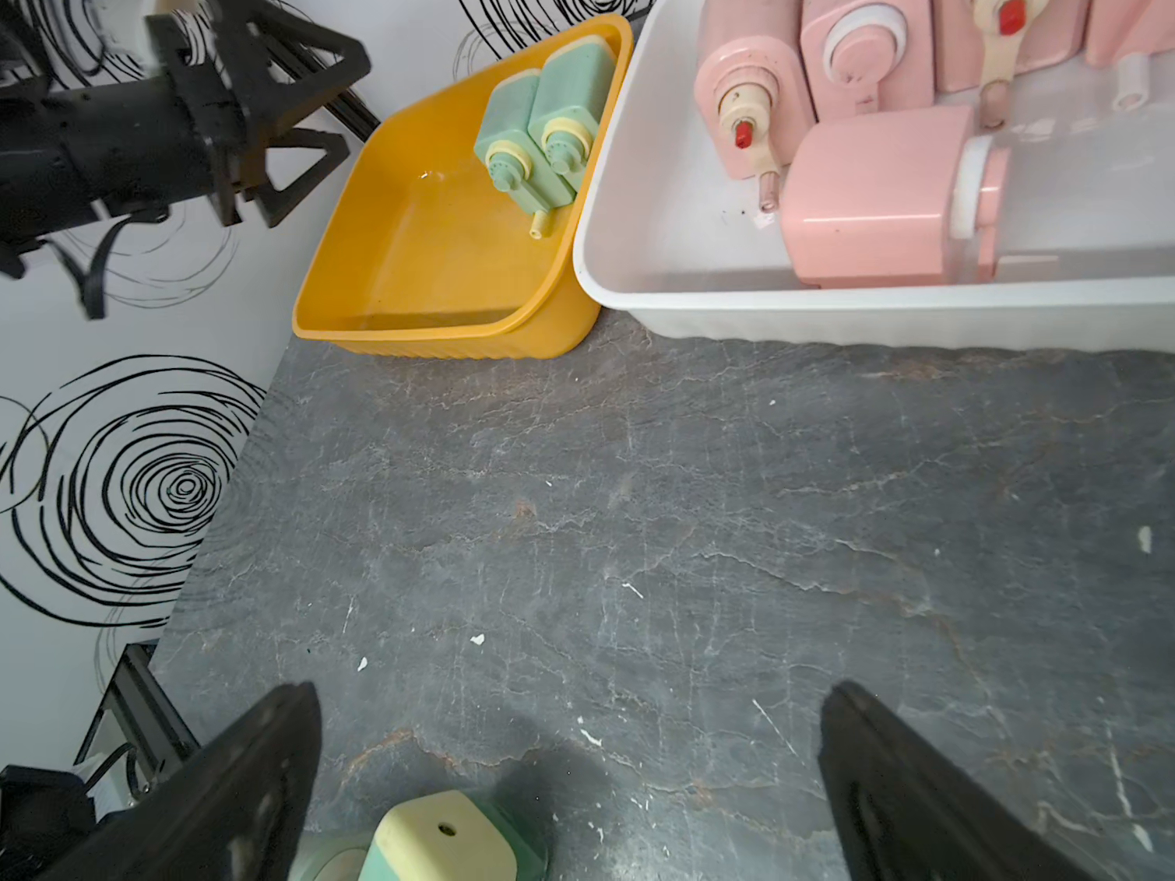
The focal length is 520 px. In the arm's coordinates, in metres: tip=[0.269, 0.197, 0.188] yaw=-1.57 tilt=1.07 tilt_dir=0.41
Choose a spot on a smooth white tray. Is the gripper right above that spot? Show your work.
Smooth white tray: at (1166, 211)
Going straight down, the gripper lands at: (813, 704)
Gap right in the picture ≈ 0.169 m
Gap up in the picture ≈ 0.170 m
Picture right, in the arm's axes = (cos(yaw), sin(yaw)) = (cos(-1.57), sin(-1.57)) = (0.001, -1.000)
Picture up, in the arm's axes = (-sin(yaw), cos(yaw)) = (1.000, 0.001)
Move = gap right × picture right + gap up × picture up = 0.169 × (0.001, -1.000) + 0.170 × (1.000, 0.001) = (0.170, -0.169) m
New position = tip + move = (0.269, 0.197) + (0.170, -0.169) = (0.439, 0.028) m
Length of the move = √(0.170² + (-0.169)²) = 0.240 m
Lined up (within 0.02 m)? 0.240 ≥ 0.02, so no
